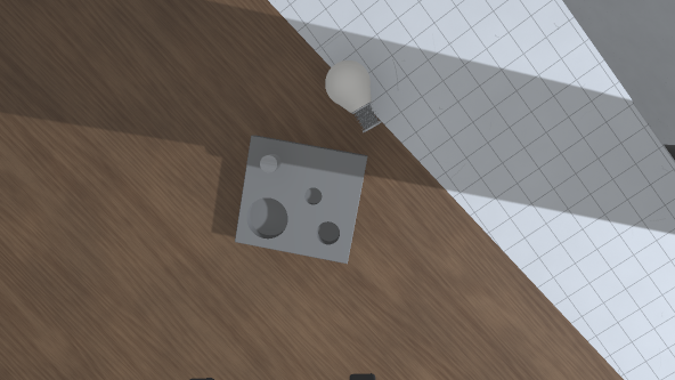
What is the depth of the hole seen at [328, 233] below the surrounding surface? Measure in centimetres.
Roughly 1.1 cm.

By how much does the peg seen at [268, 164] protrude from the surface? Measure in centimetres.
Roughly 1.6 cm.

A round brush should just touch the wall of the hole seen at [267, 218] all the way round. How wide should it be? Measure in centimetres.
Roughly 3.2 cm.

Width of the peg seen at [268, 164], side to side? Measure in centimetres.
Roughly 1.3 cm.

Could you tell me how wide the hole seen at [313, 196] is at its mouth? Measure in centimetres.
Roughly 1.3 cm.

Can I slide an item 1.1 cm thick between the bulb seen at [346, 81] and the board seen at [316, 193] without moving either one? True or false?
True.

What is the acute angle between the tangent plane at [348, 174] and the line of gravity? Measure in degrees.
Roughly 90 degrees.

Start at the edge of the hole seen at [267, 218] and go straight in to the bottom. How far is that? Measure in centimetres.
Roughly 1.1 cm.

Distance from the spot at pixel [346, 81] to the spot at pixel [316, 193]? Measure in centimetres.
Roughly 8.9 cm.

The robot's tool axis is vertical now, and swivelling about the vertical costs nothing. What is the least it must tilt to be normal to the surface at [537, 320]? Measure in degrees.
Roughly 0 degrees.

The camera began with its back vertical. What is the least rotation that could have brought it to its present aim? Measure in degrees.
Roughly 81 degrees.

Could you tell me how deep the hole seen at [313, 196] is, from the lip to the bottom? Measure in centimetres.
Roughly 0.6 cm.

